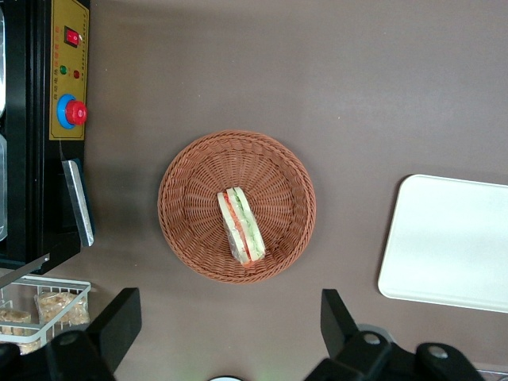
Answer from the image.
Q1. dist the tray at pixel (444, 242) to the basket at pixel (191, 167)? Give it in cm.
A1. 53 centimeters

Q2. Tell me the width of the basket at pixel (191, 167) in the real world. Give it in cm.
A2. 30 centimeters

